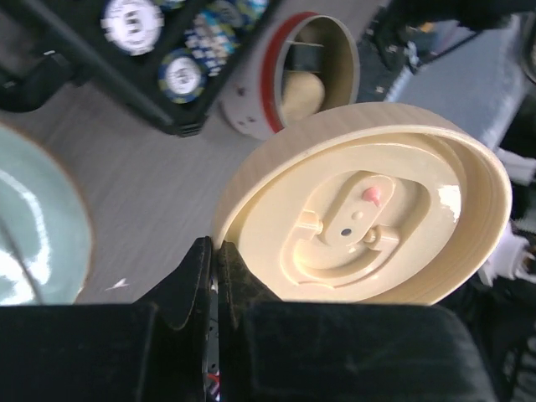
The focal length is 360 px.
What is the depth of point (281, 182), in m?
0.127
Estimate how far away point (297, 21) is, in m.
0.295
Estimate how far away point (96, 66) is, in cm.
23.2
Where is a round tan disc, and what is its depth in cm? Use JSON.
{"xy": [363, 209], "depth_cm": 14.6}
